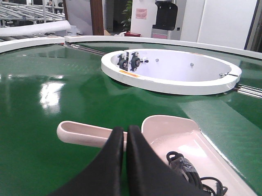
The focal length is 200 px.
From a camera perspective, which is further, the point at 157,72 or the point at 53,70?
the point at 157,72

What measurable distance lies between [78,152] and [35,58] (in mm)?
705

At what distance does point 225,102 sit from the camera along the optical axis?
2.011 feet

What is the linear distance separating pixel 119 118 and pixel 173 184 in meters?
0.413

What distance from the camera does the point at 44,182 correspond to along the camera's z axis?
0.292m

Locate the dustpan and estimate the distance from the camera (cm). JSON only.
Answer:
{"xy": [172, 130], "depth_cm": 42.3}

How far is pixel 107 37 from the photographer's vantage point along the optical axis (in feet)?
5.202

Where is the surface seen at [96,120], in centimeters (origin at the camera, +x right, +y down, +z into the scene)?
(-6.8, 7.2, 46.3)

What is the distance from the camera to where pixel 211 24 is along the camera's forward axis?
142.23 inches

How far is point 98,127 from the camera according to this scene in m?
0.287

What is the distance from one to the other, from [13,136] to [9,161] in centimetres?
6.9

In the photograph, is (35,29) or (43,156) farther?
(35,29)

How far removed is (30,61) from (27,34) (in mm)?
870

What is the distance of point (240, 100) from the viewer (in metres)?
0.638

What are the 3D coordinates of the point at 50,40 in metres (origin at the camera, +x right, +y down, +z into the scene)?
(-0.474, -0.311, 1.282)

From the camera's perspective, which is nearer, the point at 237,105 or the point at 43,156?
the point at 43,156

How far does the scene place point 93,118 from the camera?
47.2 centimetres

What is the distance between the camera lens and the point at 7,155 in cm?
33.6
